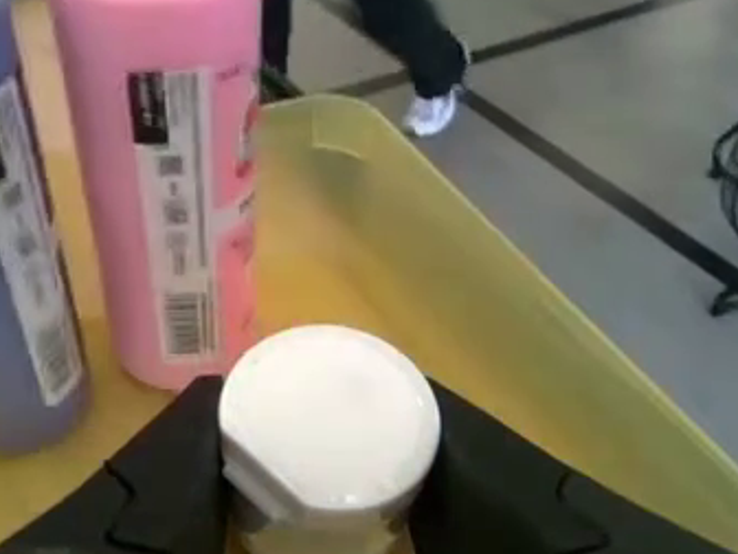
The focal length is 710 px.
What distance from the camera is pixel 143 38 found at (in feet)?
0.479

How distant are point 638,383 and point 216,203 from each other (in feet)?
0.364

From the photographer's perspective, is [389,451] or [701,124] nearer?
[389,451]

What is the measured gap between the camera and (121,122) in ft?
0.522

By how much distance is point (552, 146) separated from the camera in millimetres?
1914

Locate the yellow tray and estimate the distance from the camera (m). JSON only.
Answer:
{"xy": [543, 381], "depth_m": 0.214}

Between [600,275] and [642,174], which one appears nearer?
[600,275]

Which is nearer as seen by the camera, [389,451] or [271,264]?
[389,451]

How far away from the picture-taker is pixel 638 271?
1.605 m

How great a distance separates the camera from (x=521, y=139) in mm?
1927

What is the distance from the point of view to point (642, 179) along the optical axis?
184.7 centimetres

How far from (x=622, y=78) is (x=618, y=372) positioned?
7.267 ft

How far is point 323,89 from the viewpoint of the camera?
2001 millimetres

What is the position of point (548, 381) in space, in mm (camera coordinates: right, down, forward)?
(49, 30, 212)

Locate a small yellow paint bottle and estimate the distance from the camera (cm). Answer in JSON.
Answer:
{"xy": [323, 491], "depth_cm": 7.9}

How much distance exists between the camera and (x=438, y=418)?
0.297 ft

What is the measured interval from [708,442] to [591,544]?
0.117 m

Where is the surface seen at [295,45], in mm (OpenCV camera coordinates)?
(-231, -706, 2179)

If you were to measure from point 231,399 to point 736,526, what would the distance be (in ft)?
0.423
